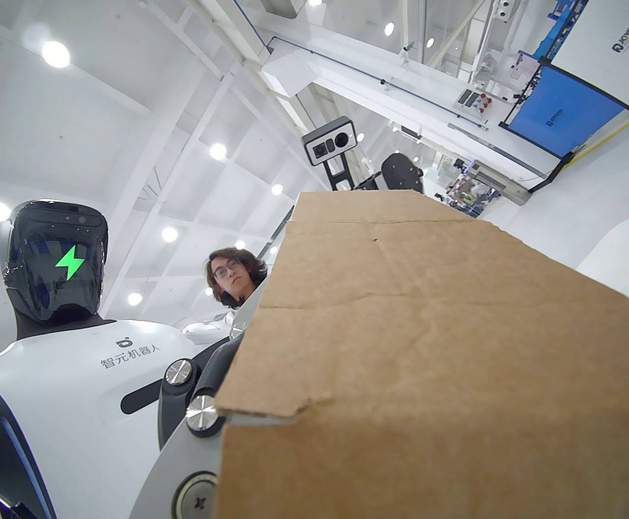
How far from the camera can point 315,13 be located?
3016 millimetres

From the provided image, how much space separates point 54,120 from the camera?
87.79 inches

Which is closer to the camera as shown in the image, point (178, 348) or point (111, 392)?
point (111, 392)

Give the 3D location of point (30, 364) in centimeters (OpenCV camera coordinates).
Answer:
(-31.7, 12.7, 26.8)

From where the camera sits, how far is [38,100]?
2061 mm

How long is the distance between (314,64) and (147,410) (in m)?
4.006

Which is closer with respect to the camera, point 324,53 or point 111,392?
point 111,392

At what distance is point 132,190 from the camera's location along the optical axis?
288.3 cm

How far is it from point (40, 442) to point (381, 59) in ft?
14.292

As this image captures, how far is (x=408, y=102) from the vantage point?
10.220 ft

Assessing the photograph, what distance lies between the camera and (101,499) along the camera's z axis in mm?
226

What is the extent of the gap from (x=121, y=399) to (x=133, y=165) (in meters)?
3.321

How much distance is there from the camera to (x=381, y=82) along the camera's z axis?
308.9 cm

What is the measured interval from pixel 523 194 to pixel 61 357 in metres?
4.476

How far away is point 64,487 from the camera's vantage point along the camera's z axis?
0.704 feet

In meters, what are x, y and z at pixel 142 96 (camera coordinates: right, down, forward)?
(-1.770, -1.864, 2.633)

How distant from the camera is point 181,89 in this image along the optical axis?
2.750 m

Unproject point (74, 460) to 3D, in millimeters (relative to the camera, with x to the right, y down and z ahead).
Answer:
(-230, 212, 230)

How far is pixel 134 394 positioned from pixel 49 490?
0.115 m

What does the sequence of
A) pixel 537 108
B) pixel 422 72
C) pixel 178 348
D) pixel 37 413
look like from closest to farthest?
1. pixel 37 413
2. pixel 178 348
3. pixel 537 108
4. pixel 422 72

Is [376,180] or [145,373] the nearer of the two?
[376,180]

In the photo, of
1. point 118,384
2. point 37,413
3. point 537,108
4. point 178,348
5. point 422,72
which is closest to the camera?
point 37,413

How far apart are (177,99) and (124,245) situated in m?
2.057
